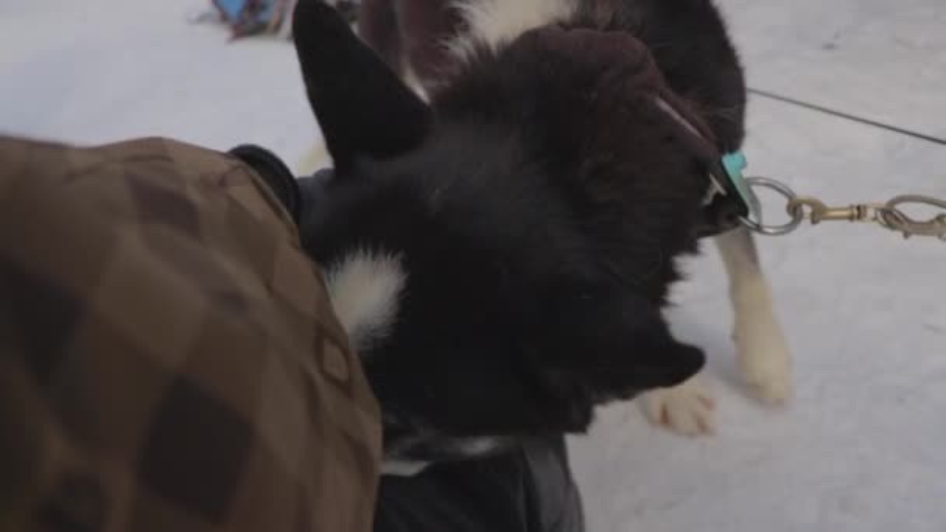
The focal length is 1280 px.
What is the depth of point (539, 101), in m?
0.737
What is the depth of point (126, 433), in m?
0.446
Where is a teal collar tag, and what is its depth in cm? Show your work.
Location: (739, 182)
Edge pixels: (728, 153), (756, 220)
Span in the image = √((756 − 728)² + (220 − 153)²) = 73 px
Physical span ≈ 4.5 cm
Distance = focal length × physical span ÷ span in the image = 1280 × 4.5 ÷ 73 = 78.9 cm
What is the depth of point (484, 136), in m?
0.719
